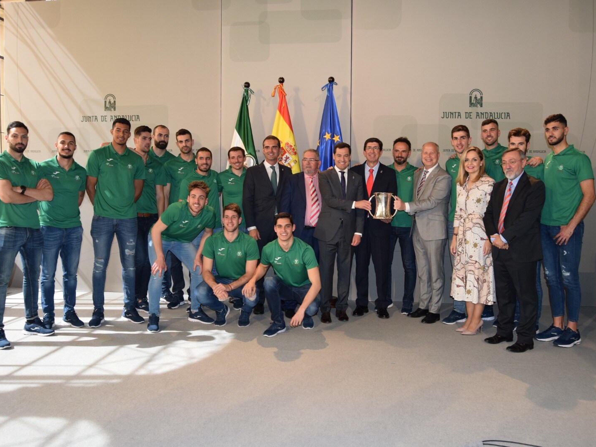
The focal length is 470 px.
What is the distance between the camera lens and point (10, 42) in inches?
215

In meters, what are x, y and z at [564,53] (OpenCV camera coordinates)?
(2.73, -1.74, 4.73)

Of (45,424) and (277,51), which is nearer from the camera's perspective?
(45,424)

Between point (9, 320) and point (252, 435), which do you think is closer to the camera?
point (252, 435)

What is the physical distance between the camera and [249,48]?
5097 millimetres

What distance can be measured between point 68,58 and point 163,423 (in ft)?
15.5

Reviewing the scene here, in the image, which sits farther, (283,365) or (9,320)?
(9,320)

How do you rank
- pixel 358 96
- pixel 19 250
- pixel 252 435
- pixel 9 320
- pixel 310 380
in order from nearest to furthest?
pixel 252 435, pixel 310 380, pixel 19 250, pixel 9 320, pixel 358 96

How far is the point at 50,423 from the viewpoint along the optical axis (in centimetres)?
220

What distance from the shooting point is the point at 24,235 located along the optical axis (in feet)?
11.0

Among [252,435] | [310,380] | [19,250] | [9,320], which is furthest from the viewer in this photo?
[9,320]

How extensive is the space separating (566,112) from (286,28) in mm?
3057

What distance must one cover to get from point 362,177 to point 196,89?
2.32 metres

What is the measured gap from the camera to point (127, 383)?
266 centimetres

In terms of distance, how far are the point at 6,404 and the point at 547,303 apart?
467 cm

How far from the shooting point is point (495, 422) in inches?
86.9

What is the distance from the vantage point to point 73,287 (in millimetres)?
3812

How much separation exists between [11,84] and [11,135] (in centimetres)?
275

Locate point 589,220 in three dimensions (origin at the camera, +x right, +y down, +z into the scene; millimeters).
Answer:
(2967, -34, 4704)

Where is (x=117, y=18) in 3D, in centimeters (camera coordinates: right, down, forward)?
(-205, -233, 533)

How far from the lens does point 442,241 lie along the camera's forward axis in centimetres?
392

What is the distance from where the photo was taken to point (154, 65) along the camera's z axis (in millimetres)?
5295

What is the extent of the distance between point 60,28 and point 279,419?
5.23 meters
